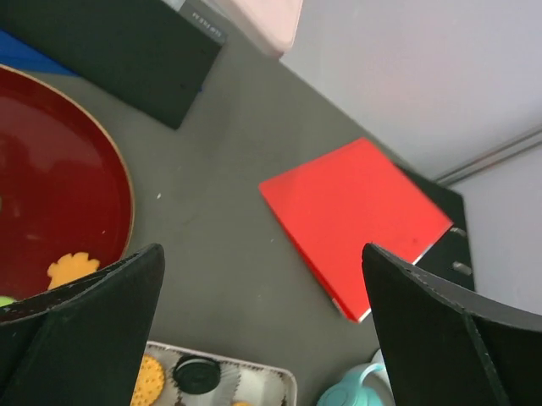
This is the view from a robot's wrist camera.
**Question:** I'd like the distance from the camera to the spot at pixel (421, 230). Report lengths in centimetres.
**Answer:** It's roughly 59.5cm from the lens.

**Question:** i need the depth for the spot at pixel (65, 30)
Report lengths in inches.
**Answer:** Somewhere near 16.4in.

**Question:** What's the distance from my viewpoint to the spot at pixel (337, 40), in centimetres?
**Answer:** It's about 60.1cm away.

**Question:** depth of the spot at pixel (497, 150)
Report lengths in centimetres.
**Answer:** 68.7cm from the camera.

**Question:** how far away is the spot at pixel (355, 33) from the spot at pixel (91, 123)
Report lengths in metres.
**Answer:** 0.463m or so.

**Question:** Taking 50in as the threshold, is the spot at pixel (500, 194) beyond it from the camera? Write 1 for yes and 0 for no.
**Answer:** 0

